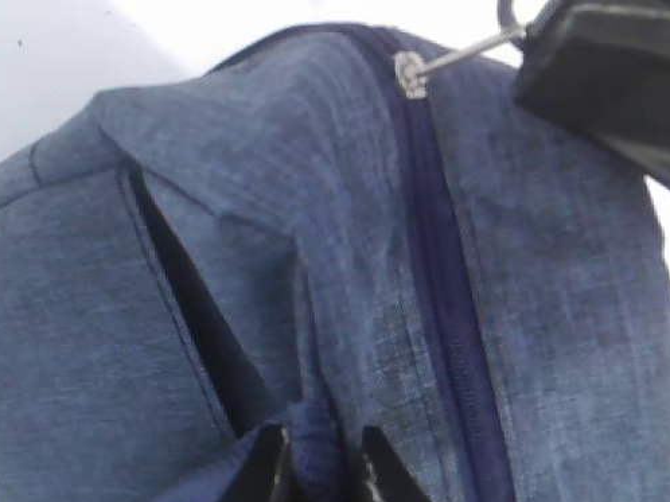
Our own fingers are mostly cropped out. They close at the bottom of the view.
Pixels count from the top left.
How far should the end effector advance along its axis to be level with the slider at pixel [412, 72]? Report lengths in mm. 41 mm
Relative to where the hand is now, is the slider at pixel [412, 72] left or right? Right
